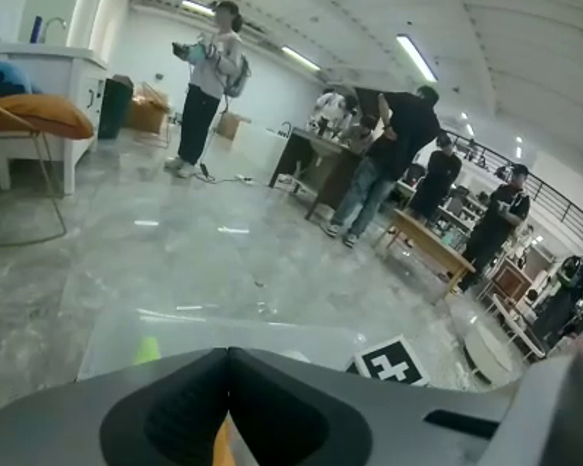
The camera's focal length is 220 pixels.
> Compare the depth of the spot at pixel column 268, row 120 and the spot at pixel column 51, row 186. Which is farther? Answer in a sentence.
Of the two, the spot at pixel column 268, row 120 and the spot at pixel column 51, row 186, the farther is the spot at pixel column 268, row 120.
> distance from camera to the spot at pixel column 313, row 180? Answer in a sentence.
The camera is separated from the spot at pixel column 313, row 180 by 2.63 metres.
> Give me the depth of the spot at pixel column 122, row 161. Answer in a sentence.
Looking through the camera, the spot at pixel column 122, row 161 is about 1.60 metres away.
